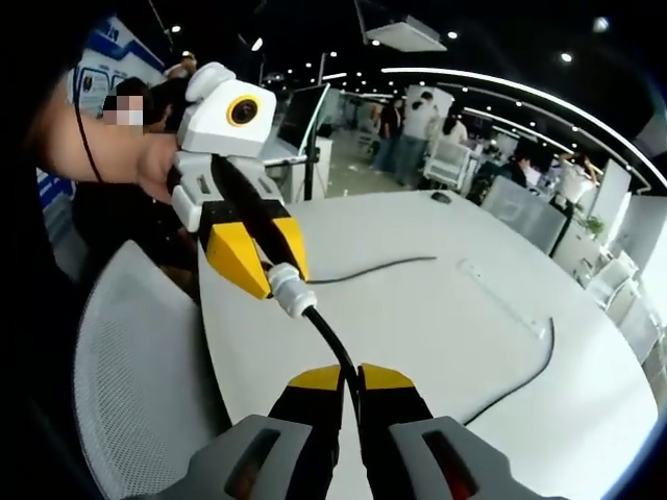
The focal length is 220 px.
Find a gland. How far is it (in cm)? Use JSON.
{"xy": [289, 286], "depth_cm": 11.2}
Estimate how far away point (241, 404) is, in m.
0.218
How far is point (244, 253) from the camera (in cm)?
11.3
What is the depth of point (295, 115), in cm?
63.8
